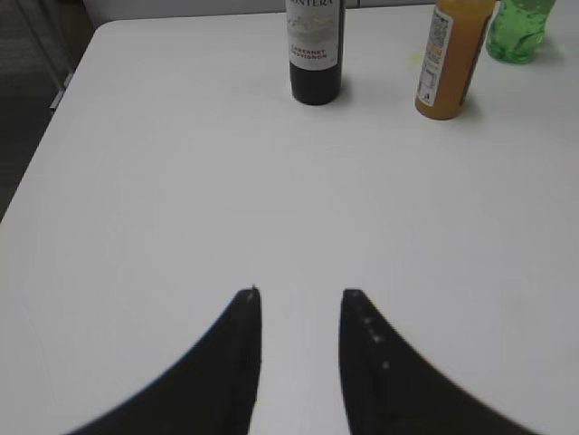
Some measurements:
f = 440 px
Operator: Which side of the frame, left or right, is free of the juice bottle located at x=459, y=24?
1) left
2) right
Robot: 1
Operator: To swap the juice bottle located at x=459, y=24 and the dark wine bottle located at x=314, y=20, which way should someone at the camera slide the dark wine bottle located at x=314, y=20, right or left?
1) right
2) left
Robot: 1
